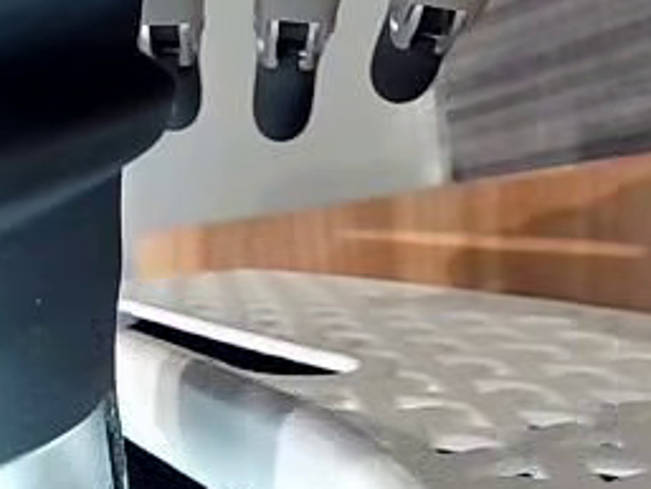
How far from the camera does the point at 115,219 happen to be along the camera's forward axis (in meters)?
0.072

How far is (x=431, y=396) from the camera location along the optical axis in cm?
11.8

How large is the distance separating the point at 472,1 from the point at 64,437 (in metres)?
0.123

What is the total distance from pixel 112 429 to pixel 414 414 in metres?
0.045

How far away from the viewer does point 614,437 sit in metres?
0.109

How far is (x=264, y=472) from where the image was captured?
0.097m

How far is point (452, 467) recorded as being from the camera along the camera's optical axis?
0.091 meters

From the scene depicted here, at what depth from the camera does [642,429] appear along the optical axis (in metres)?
0.113

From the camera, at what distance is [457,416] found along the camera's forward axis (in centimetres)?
11.0

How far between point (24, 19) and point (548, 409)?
0.092 meters

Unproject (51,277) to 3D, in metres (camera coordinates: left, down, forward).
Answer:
(0.024, 0.003, 0.065)

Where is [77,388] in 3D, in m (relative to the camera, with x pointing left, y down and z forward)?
(0.025, 0.014, 0.073)

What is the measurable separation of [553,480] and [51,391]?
0.059 m

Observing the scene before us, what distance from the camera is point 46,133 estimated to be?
0.055 m

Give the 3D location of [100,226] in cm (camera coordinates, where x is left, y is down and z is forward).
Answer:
(2.1, -0.2, 6.9)

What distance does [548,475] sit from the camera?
95mm
